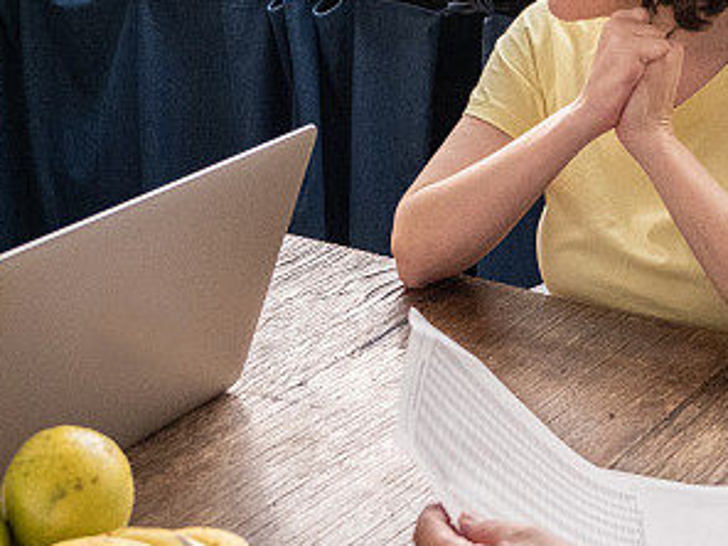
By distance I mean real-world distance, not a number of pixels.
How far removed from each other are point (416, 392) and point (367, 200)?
2061 mm

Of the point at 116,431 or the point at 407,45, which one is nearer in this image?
the point at 116,431

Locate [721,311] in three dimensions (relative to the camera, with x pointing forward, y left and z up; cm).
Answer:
(178, -36, -4)

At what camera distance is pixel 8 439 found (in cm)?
119

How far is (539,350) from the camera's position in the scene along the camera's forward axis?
1572 millimetres

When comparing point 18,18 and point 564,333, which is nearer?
point 564,333

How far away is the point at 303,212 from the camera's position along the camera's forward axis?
3.38m

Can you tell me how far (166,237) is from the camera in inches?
49.5

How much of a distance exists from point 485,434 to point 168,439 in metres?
0.26

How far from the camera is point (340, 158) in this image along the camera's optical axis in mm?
3383

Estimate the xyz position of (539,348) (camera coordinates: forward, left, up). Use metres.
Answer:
(1.58, -0.16, -0.07)

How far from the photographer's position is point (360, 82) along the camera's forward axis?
128 inches

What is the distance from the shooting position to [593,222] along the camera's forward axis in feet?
6.14

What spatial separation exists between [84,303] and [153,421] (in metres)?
0.21

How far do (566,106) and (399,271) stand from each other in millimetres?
242

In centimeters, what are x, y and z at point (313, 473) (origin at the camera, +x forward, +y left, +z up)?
(133, 4, -15)

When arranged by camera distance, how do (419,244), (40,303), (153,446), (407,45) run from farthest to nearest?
(407,45)
(419,244)
(153,446)
(40,303)

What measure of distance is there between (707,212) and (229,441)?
0.53 meters

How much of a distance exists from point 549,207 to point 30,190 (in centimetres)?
215

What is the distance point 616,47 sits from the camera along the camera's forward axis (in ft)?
5.54

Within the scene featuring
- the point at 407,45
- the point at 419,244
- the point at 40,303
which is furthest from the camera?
the point at 407,45

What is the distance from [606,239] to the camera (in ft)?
6.09

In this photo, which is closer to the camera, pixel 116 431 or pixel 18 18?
pixel 116 431
